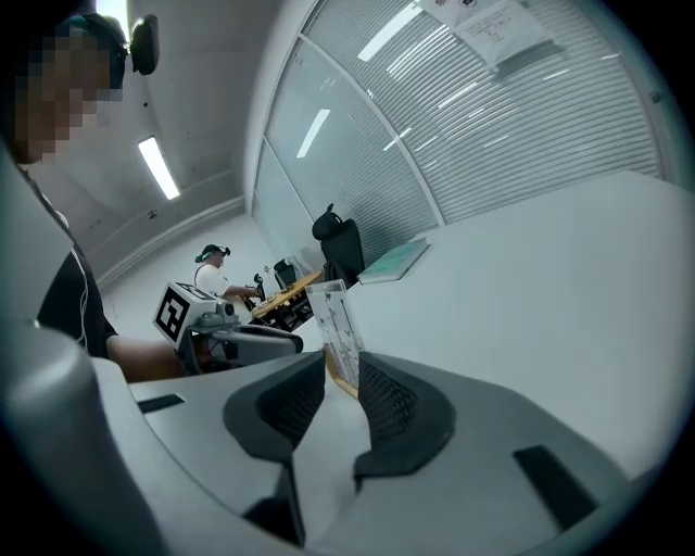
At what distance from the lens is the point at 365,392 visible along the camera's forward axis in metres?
0.096

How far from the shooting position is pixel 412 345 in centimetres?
21.4

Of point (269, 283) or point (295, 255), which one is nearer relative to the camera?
point (295, 255)

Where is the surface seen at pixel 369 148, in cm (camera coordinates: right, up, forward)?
(14.3, 73.5, 79.8)

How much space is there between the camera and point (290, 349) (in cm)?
17.9

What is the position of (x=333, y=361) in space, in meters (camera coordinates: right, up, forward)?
(-0.015, -0.114, 0.203)

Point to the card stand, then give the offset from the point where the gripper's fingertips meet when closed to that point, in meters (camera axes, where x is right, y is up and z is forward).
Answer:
(338, 327), offset (0.000, 0.000, 0.058)

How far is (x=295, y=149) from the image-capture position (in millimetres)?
1231

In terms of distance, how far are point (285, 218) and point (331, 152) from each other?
1327 mm

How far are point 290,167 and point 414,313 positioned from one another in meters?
1.771

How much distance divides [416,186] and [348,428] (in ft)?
3.109

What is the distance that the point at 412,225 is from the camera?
89.1cm

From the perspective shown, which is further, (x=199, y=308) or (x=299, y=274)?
(x=299, y=274)

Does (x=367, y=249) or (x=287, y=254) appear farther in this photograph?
(x=287, y=254)

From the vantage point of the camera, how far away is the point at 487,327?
16.0 cm

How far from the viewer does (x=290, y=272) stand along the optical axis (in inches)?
112.07

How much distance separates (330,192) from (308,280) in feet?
2.897

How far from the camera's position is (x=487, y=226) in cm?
41.8
